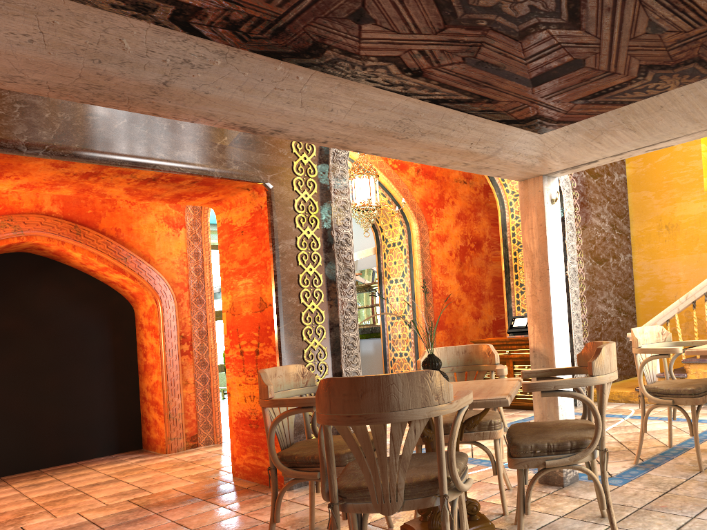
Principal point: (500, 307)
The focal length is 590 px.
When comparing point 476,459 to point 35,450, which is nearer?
point 476,459

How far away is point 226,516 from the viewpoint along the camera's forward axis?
4.58m

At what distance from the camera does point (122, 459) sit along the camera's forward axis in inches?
287

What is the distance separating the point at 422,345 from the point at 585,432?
7.34 m

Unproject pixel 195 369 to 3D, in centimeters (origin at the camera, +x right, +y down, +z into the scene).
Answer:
(-390, 81, 767)

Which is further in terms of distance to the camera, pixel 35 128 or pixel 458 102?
pixel 35 128

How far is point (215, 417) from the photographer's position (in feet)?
25.5

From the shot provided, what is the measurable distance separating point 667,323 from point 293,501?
17.0ft

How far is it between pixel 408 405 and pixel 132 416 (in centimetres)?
695

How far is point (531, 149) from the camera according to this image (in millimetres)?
4069

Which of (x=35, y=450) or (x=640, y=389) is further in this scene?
(x=35, y=450)

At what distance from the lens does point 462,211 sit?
11.6m

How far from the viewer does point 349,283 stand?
5.63 meters

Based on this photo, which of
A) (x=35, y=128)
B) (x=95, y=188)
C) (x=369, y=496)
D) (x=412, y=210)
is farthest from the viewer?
(x=412, y=210)

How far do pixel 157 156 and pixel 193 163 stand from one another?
0.26 metres

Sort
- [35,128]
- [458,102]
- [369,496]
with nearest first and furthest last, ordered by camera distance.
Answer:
[369,496] → [458,102] → [35,128]

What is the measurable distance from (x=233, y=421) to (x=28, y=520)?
5.61 ft

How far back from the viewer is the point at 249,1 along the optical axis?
207cm

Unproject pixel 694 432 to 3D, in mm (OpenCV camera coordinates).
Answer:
(1634, 1018, 4779)

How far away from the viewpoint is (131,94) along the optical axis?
2521mm

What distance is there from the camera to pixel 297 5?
211 centimetres

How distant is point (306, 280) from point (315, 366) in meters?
0.79

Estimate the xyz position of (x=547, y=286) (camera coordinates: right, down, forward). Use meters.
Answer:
(0.41, -0.16, 4.65)
